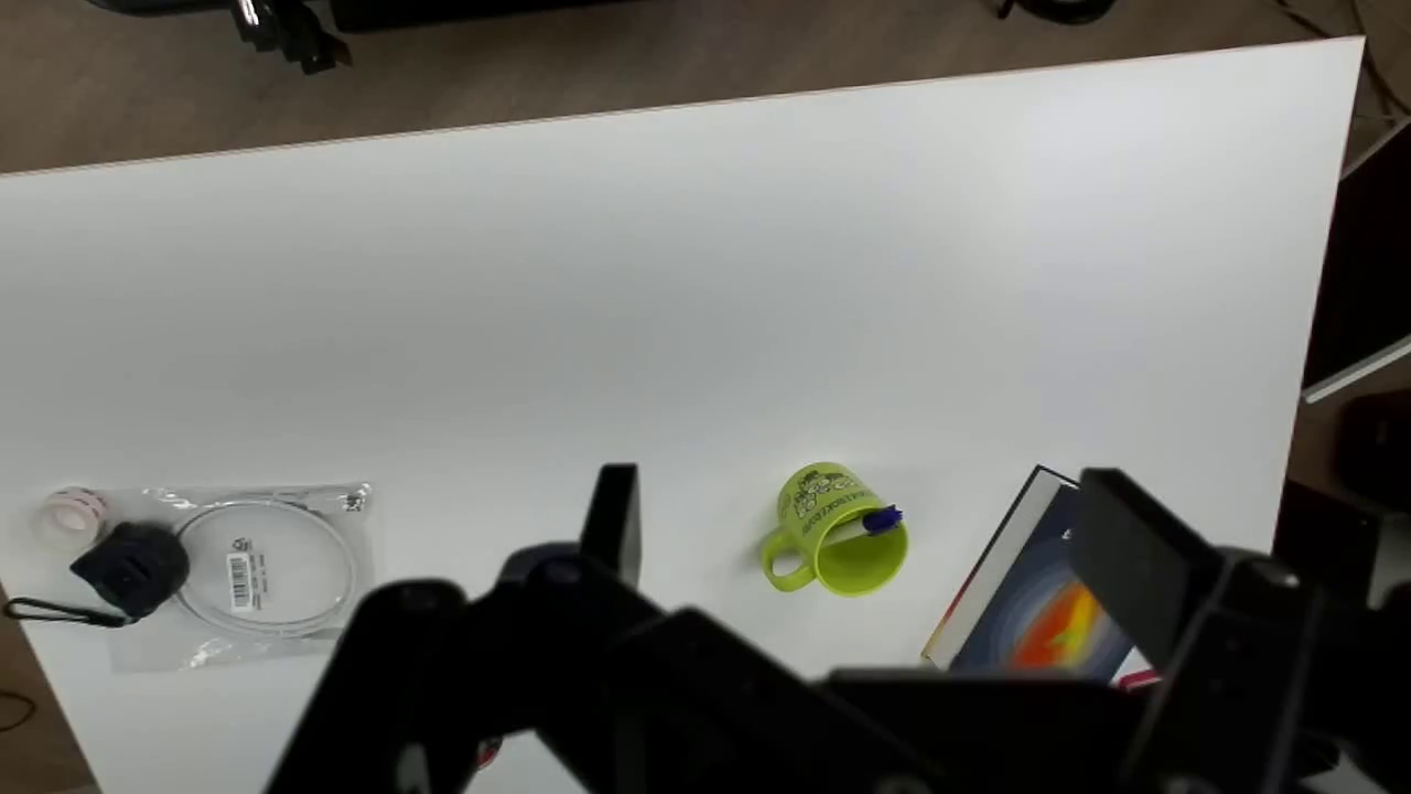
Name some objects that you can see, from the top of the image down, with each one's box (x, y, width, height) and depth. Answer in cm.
1. green mug: [761, 462, 146, 135], 69.8 cm
2. book: [923, 466, 209, 216], 83.2 cm
3. white tape roll: [32, 486, 76, 66], 58.9 cm
4. blue marker: [862, 504, 41, 32], 66.5 cm

